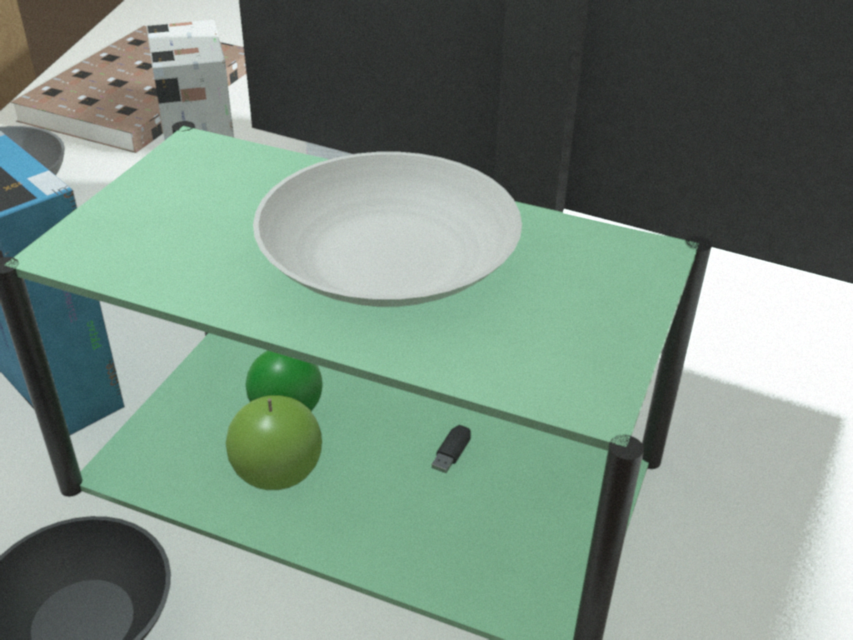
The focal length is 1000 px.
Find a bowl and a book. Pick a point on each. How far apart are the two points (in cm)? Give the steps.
Bowl: at (387, 227), depth ≈ 61.3 cm
Book: at (109, 95), depth ≈ 112.6 cm
Difference across the image ≈ 38.8 cm
Depth difference = 112.6 − 61.3 = 51.3 cm
Distance = √(difference across the image² + depth difference²) = √(38.8² + 51.3²) = 64.3 cm
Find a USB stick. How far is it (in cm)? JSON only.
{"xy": [451, 448], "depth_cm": 71.7}
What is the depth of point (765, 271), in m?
0.922
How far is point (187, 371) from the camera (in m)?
0.792
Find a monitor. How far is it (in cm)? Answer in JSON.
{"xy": [590, 106], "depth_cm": 77.5}
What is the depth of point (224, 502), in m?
0.687
